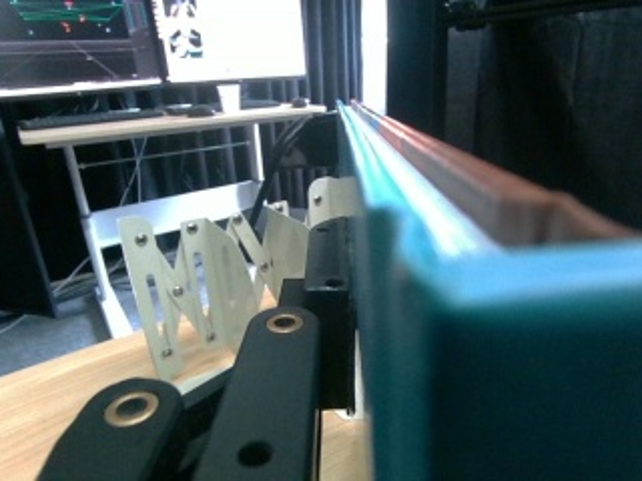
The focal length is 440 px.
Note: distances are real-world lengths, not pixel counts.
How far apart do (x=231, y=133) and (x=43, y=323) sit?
3.784 ft

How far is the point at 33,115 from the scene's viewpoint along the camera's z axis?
1516 millimetres

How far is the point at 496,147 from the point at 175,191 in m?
1.410

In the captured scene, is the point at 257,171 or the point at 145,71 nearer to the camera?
the point at 145,71

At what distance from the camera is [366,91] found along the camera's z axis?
257.1cm

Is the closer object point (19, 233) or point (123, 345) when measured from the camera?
point (123, 345)

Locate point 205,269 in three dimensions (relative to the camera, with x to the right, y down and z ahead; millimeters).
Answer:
(-105, 27, 402)

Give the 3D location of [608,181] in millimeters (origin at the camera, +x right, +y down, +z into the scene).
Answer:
(823, -170, 1219)

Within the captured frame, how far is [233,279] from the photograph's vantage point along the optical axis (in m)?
0.400

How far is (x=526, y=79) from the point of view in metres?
1.357

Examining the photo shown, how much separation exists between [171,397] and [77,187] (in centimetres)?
176.9

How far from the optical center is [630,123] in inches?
44.81

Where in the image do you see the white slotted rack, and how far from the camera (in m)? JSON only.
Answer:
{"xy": [197, 291], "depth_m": 0.410}

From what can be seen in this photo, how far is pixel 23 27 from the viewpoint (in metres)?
1.430

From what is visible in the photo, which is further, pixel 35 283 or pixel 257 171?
pixel 257 171

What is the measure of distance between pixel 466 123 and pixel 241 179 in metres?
1.139

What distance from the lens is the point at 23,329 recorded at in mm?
1715

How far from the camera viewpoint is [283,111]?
166.6 cm
